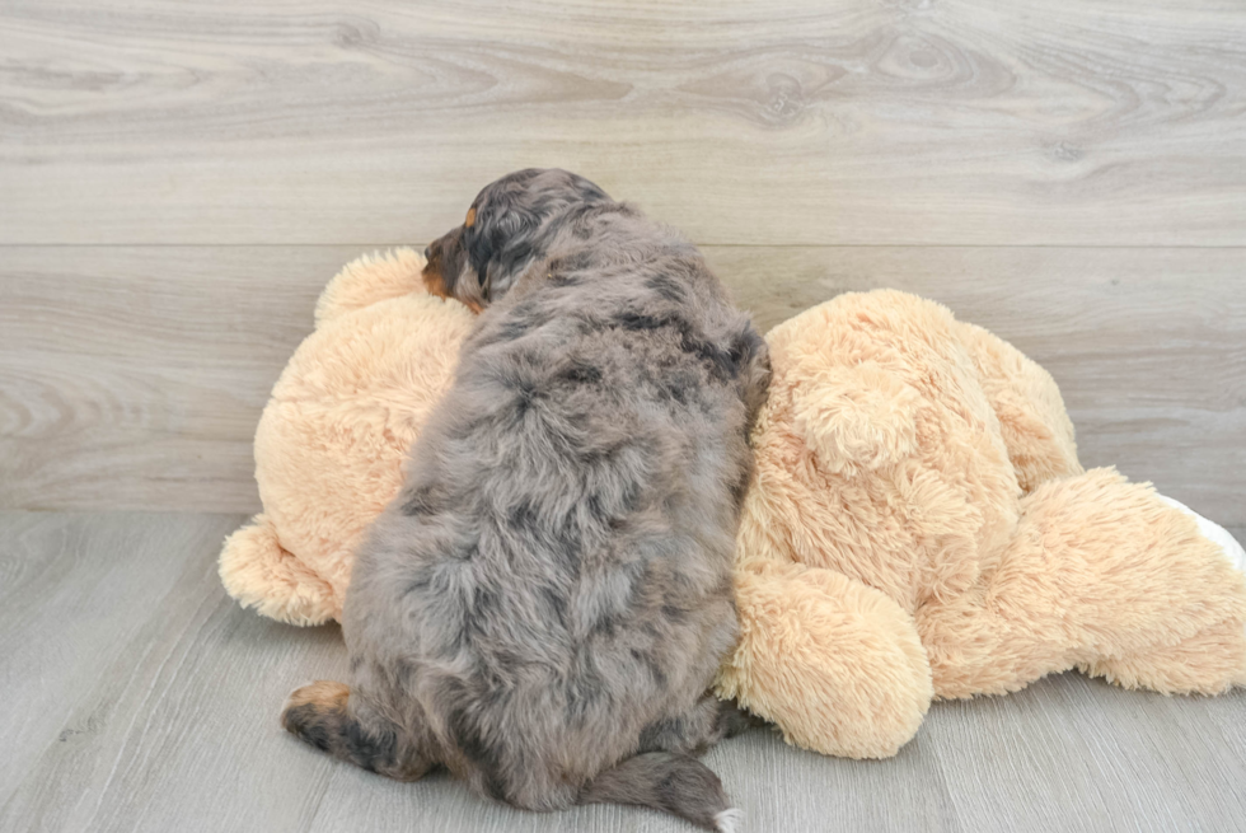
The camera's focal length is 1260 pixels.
depth from camera for the cream teddy bear at (342, 435)
Answer in a sentence.
The camera is 857 millimetres from the cream teddy bear at (342, 435).
Give the depth of the surface at (973, 223) relative to the camera. Tell me briefly.
Roughly 946 millimetres.
In three-dimensional space, how far apart are the surface at (1024, 569) and the cream teddy bear at (342, 435)? Tell me briefly.
Roughly 460 millimetres.
Give me the direct distance from the surface at (973, 223) to the surface at (1115, 605). Tell me briefly.
Best guess: 305 millimetres.
I'm checking: the surface at (1024, 569) further than 1900 millimetres from the camera?
No
In this picture, how far from the camera is the surface at (1115, 605)? Tell me briefly.
Roughly 805 millimetres.
